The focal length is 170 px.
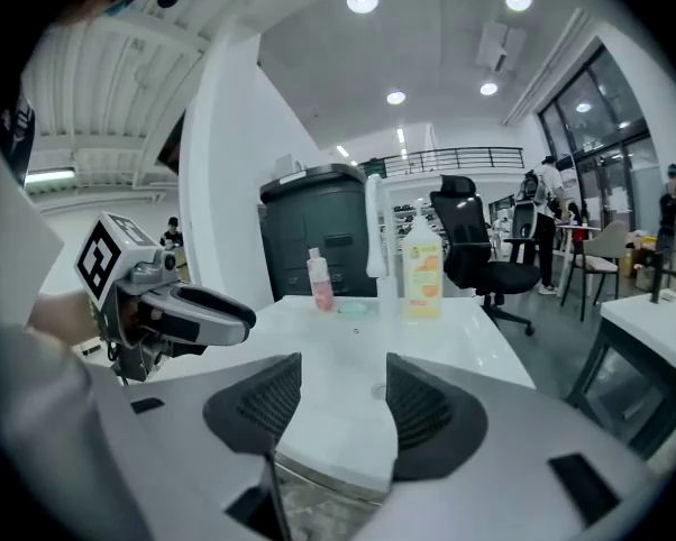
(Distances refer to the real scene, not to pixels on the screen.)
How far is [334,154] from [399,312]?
652.4 centimetres

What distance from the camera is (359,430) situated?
0.163 metres

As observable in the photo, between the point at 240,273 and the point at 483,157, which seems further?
the point at 483,157

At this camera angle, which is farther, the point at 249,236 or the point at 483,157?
the point at 483,157

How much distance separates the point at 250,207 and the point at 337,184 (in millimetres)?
397

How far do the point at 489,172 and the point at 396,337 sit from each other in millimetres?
6486

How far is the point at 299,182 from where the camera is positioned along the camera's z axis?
660mm

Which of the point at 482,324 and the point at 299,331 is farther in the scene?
the point at 299,331

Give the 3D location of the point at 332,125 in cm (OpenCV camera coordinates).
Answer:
(-19.4, -458.5, 441.2)

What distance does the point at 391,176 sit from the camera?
4993 millimetres

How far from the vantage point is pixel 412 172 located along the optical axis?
480.7 cm

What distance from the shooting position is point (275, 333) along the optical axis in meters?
0.446

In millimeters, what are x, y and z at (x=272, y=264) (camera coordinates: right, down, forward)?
(-339, -32, 847)

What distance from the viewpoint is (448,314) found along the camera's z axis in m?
0.381

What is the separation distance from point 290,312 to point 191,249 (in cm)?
119.4

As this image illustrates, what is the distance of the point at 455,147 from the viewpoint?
13.293ft

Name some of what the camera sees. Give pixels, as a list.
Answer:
- office chair (481, 250)

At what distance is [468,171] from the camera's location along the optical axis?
402.2 centimetres
